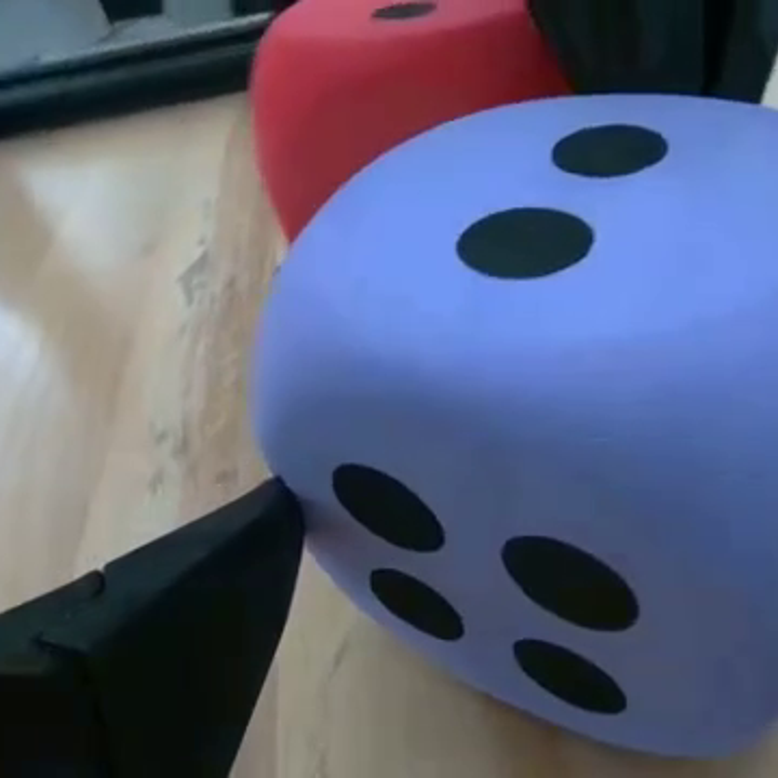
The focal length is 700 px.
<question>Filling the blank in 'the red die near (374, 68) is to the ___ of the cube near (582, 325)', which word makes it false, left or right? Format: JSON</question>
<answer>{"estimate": "right"}</answer>
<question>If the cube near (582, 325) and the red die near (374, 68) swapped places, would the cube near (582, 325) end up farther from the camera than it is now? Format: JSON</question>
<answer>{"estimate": "yes"}</answer>
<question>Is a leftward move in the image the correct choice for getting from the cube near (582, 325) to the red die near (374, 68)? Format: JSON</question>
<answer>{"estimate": "yes"}</answer>
